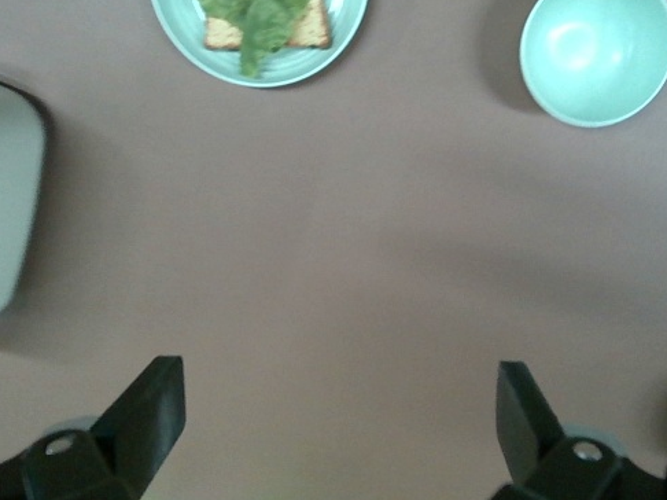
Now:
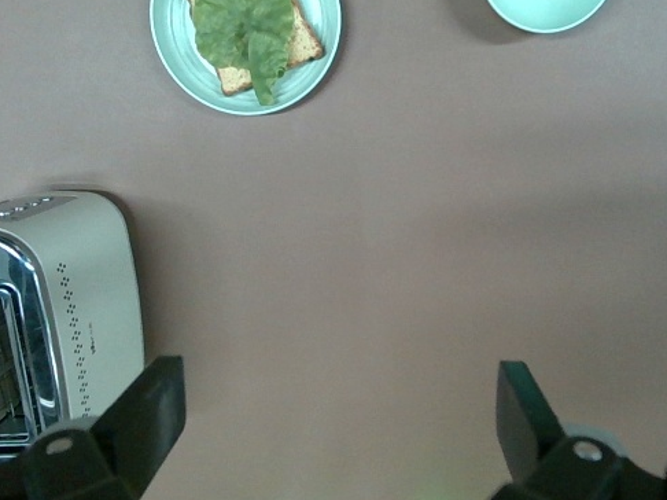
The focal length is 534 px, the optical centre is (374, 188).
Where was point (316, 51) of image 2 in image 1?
[322, 40]
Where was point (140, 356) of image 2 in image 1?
[8, 293]
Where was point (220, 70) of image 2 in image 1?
[210, 19]
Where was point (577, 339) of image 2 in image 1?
[471, 425]
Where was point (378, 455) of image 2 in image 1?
[230, 468]
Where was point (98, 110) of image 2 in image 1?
[57, 6]
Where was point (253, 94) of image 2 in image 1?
[237, 57]
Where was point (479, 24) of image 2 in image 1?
[501, 80]
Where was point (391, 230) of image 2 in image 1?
[330, 253]
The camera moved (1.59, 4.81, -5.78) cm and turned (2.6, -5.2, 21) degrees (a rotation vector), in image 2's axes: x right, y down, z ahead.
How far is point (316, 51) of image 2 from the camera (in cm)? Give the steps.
Same point in image 1: (322, 40)
Lens distortion: small
With the camera's turn undone = (322, 40) rotated by (-2.6, 5.2, -21) degrees = (326, 86)
Shift in y = 86 - 51 = 35 px
Pixels from centre = 86 - 188 = -102 px
Depth = (focal length · move down - pixels from centre · move ahead) / shift = (534 · 4.81 - (-102) · (-5.78)) / 35 = (2568.54 - 589.56) / 35 = 1978.98 / 35 = 56.5 cm
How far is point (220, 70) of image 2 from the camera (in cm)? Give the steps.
Same point in image 1: (210, 19)
Lens distortion: small
With the camera's turn undone = (210, 19) rotated by (-2.6, 5.2, -21) degrees = (219, 107)
Shift in y = 107 - 70 = 37 px
Pixels from centre = 107 - 188 = -81 px
Depth = (focal length · move down - pixels from centre · move ahead) / shift = (534 · 4.81 - (-81) · (-5.78)) / 37 = (2568.54 - 468.18) / 37 = 2100.36 / 37 = 56.8 cm
